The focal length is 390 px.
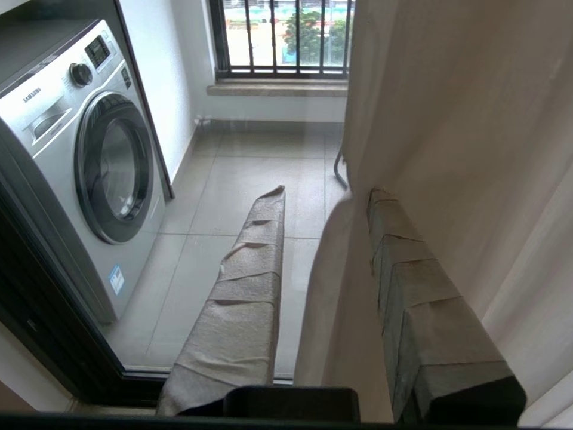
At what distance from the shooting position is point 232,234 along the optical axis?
143.4 centimetres

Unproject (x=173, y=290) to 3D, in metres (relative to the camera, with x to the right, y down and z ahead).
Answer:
(-0.371, 0.253, 1.286)

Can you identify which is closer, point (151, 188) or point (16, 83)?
point (16, 83)

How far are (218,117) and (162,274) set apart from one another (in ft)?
2.76

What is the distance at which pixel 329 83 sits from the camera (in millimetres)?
1724

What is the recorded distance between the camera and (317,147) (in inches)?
70.18

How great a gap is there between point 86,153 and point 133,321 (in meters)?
0.55

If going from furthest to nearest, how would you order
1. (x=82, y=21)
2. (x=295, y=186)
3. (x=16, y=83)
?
(x=295, y=186) → (x=82, y=21) → (x=16, y=83)

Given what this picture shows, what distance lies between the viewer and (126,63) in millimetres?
1164

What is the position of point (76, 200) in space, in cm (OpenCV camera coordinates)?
(-51.0, -3.5, 94.5)

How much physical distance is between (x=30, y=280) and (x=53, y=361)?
261mm

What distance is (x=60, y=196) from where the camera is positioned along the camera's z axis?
87.9 cm

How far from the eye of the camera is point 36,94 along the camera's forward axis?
2.707 ft

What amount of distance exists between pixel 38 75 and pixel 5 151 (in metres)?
0.19

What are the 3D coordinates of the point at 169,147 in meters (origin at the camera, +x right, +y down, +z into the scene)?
(-0.456, -0.262, 1.520)

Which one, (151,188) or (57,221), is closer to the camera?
(57,221)

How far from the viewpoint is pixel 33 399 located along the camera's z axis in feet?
3.00

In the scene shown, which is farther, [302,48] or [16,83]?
[302,48]

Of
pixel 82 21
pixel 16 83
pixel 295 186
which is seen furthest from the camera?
pixel 295 186

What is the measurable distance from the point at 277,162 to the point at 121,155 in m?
0.73

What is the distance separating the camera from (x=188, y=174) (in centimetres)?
167.4

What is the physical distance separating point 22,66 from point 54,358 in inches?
26.18

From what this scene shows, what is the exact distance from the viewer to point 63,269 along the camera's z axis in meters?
0.95
